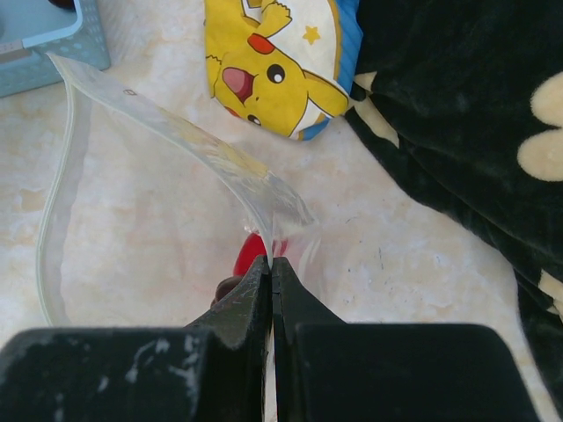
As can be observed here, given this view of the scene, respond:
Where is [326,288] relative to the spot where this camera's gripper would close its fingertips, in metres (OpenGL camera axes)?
(0.054, -0.064, -0.236)

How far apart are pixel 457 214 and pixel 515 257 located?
0.074 m

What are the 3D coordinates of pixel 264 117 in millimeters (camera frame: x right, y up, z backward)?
(-19, 106, -377)

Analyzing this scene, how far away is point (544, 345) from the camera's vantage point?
0.361m

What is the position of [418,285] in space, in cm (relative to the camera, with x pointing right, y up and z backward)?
(15.4, -8.0, -38.6)

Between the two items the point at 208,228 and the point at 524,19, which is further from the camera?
the point at 208,228

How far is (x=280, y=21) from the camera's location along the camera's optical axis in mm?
323

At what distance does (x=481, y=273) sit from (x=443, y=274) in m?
0.044

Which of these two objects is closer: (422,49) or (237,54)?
(422,49)

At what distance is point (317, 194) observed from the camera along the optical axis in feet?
1.329

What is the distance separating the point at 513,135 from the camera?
0.275 metres

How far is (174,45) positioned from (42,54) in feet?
0.485

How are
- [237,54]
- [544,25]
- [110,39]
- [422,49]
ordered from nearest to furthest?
[544,25]
[422,49]
[237,54]
[110,39]

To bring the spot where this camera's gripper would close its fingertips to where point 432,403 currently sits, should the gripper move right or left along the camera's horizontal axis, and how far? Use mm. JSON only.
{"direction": "right", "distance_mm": 17}

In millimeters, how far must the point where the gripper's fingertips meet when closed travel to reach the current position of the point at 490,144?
245

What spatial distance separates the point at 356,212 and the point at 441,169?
0.101 metres

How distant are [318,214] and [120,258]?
238 mm

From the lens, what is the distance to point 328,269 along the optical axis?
15.33 inches

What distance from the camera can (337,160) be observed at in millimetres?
414

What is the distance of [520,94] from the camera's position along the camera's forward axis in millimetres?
261

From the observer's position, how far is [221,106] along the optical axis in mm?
426

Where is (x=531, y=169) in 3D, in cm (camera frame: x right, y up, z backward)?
(20.1, 3.6, -27.4)

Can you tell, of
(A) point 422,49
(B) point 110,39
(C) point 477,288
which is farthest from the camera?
(B) point 110,39

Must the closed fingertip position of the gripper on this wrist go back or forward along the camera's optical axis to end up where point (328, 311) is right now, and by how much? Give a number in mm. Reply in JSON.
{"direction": "back", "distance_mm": 64}

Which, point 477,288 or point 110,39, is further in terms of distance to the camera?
point 110,39

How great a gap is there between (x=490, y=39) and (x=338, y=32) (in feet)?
0.422

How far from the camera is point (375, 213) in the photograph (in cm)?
40.2
